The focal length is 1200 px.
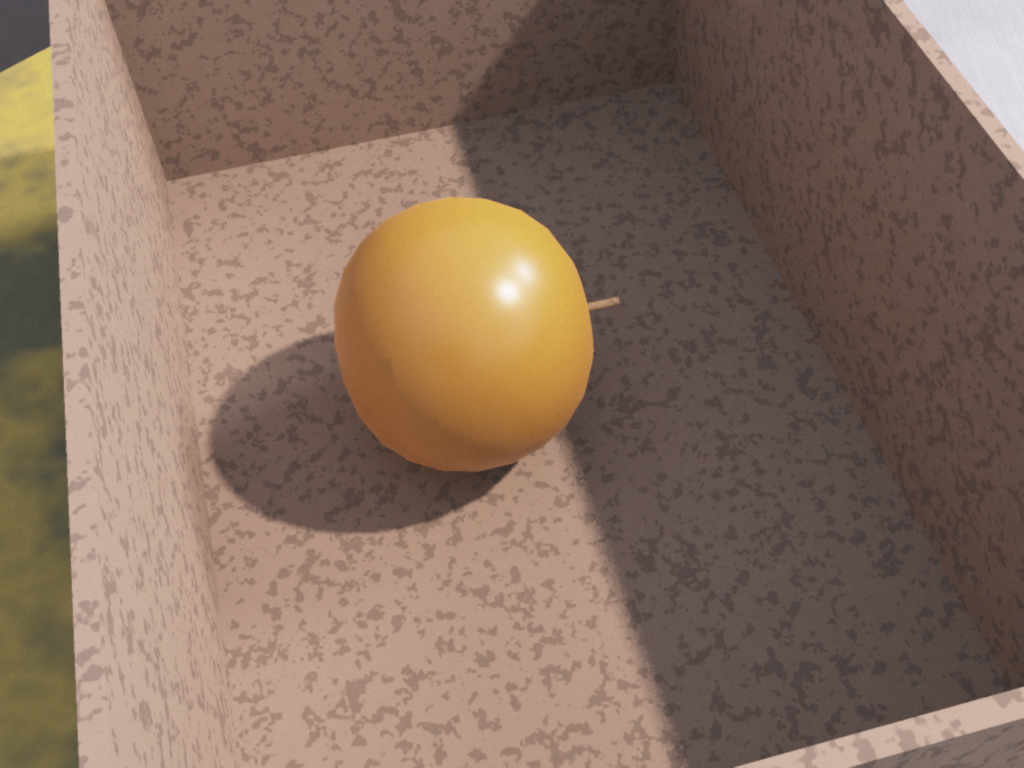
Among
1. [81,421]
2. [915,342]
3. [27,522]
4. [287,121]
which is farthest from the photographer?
[287,121]

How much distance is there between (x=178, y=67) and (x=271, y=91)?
0.106 ft

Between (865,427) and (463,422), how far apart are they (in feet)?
0.417

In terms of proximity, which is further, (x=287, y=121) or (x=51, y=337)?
(x=287, y=121)

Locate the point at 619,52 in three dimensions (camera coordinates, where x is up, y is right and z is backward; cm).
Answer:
(12.1, 3.9, -43.9)

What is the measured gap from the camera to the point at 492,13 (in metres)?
0.412

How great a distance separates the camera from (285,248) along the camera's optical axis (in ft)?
1.338

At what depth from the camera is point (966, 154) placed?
0.268 m

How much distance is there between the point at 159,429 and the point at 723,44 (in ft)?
0.735

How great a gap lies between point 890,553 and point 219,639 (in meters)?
0.181

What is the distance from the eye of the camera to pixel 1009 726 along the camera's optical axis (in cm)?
17.9

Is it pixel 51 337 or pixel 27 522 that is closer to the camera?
pixel 27 522

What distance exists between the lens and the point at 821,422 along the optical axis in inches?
14.01

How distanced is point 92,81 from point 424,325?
10.9 centimetres

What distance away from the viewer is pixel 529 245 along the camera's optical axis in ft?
1.009

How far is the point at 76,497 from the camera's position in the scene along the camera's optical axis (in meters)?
0.207

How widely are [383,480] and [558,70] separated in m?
0.177

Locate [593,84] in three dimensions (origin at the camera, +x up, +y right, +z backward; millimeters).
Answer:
(112, 30, -447)

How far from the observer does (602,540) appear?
333 millimetres

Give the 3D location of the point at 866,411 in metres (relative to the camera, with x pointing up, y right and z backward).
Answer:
(-0.008, 0.103, -0.350)

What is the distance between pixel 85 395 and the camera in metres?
0.221

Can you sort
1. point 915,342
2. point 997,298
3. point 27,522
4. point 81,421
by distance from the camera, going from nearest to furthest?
point 81,421 → point 997,298 → point 915,342 → point 27,522

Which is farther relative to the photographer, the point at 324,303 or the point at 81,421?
the point at 324,303
